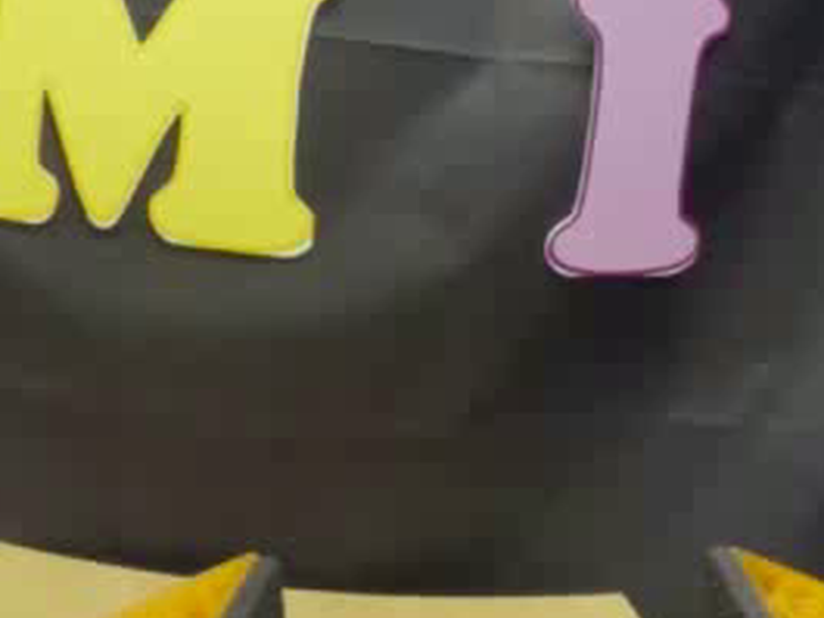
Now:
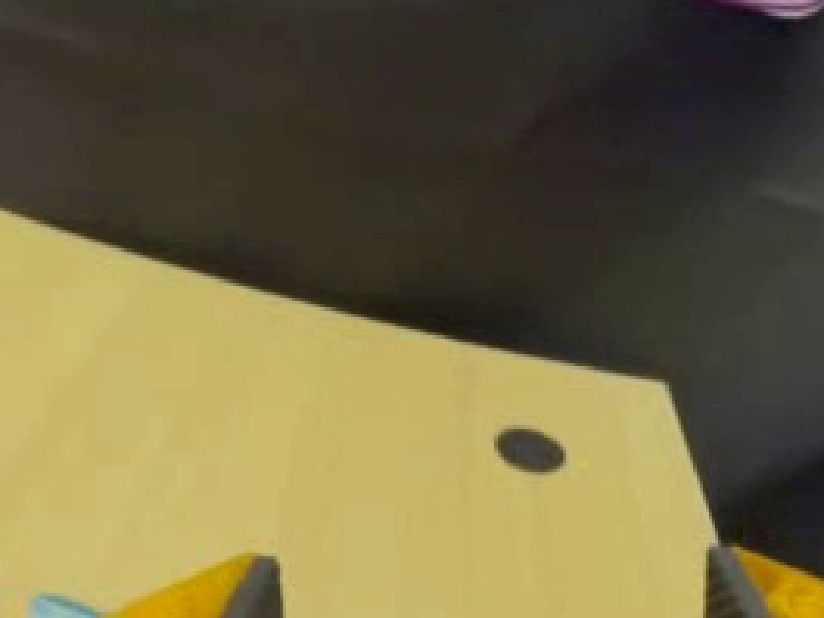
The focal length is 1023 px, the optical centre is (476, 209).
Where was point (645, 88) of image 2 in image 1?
[551, 354]
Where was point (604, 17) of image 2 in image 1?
[511, 310]
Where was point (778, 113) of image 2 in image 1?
[672, 351]
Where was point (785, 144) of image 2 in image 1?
[683, 376]
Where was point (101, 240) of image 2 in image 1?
[92, 557]
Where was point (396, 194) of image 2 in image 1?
[359, 485]
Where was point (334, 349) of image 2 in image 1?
out of view
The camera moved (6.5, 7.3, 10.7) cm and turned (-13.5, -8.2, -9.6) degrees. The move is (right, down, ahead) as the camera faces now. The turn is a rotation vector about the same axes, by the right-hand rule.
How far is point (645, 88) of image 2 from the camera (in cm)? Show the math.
Same point in image 1: (551, 354)
Lens distortion: too large to triangulate
Estimated depth ≈ 83.7 cm
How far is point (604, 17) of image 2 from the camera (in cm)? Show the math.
Same point in image 1: (511, 310)
Lens distortion: too large to triangulate
Estimated depth ≈ 80.0 cm
